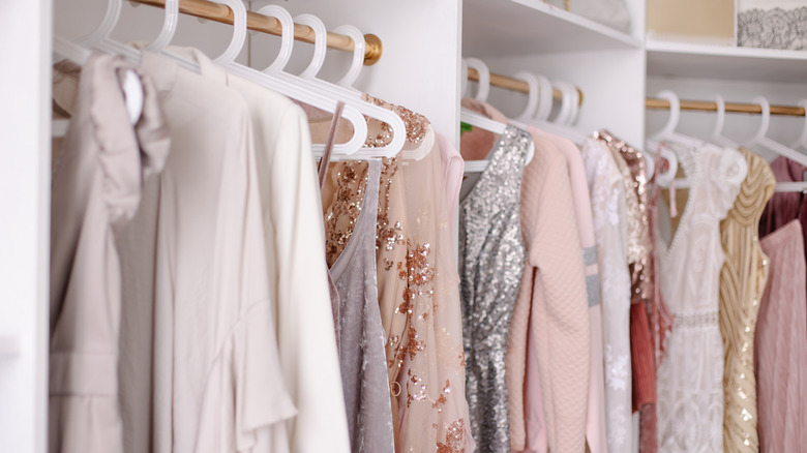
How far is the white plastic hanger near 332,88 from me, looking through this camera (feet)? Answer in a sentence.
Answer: The distance between the lens and the white plastic hanger near 332,88 is 6.2 ft.
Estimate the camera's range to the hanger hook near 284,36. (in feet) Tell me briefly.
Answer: The depth at the hanger hook near 284,36 is 6.3 ft.
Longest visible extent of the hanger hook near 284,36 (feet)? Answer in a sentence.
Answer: The longest visible dimension of the hanger hook near 284,36 is 0.3 ft.
